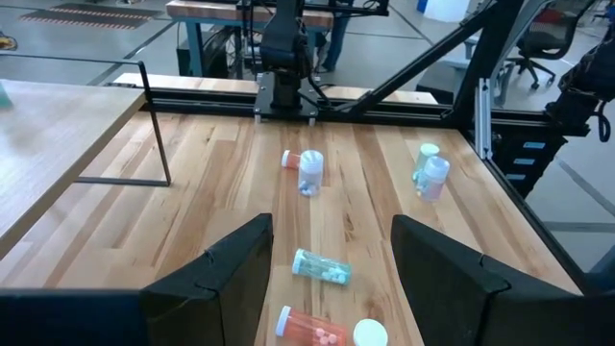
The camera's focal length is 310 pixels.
Which is closest to the camera between the surface at (258, 210) and the surface at (295, 176)? the surface at (258, 210)
I'd like to know which is nearer the camera: the surface at (468, 289) or the surface at (197, 185). the surface at (468, 289)
Tell me if the surface at (223, 268) is beyond 0.04 metres from the camera. Return a boolean. true
Next, the distance between the surface at (258, 210) and the surface at (548, 218). 1.839 metres
Quick check: how far is the surface at (468, 289) from the surface at (197, 185)? 0.430 metres
Distance of the surface at (548, 218) from the lens? 1.654 metres
Say how far the surface at (188, 219) is from the surface at (295, 176). 0.166 metres
